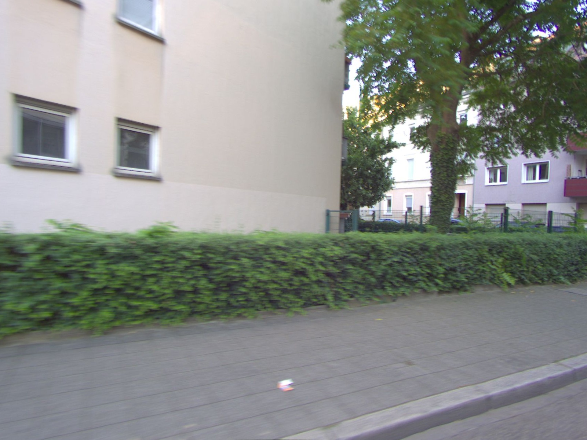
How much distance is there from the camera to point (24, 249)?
12.3ft

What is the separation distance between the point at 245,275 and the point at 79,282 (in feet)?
6.39

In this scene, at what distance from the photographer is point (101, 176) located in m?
6.61

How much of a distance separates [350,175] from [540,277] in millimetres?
13337

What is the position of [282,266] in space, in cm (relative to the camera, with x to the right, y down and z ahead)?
(-16, 63, 511)

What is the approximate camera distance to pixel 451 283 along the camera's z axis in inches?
274

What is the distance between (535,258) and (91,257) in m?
8.72

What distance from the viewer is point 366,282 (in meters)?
6.00

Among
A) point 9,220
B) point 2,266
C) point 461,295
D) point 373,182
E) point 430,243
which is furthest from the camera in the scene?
point 373,182

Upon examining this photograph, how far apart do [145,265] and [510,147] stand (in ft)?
46.0

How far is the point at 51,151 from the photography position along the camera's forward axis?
7.15 m

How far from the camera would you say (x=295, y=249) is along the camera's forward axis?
526 cm

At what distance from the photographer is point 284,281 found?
518 centimetres

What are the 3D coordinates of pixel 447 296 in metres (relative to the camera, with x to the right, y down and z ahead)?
(2.93, 1.40, 6.99)

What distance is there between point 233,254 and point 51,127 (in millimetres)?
5188

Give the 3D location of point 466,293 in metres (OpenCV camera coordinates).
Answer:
(3.41, 1.40, 7.22)

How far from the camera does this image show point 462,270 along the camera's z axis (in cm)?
714

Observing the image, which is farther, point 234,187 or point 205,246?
point 234,187

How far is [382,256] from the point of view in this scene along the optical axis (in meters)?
6.05

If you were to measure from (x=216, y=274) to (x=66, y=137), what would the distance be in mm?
4038

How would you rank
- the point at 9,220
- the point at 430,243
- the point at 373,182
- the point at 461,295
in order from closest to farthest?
the point at 9,220 < the point at 430,243 < the point at 461,295 < the point at 373,182

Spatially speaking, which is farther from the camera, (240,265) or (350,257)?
(350,257)

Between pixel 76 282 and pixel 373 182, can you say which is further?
pixel 373 182
